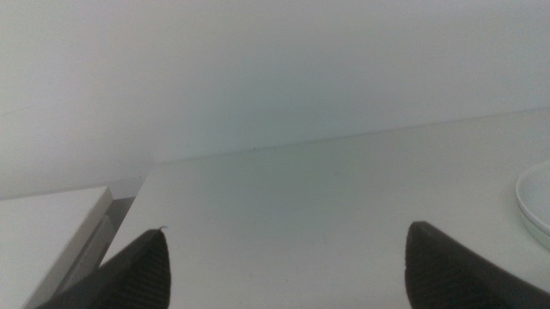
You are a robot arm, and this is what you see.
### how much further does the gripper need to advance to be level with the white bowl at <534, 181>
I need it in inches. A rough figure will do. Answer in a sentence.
The along-axis distance from the fingertips to the white bowl at <534, 181> works out to 12 in.

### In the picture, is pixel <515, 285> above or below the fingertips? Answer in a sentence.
Pixel <515, 285> appears below the fingertips in the picture.

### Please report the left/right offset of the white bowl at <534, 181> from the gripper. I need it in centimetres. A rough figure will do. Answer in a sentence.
The left/right displacement of the white bowl at <534, 181> relative to the tool tip is 29 cm to the right.

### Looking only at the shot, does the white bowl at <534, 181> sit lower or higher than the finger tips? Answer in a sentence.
The white bowl at <534, 181> is higher in the shot.

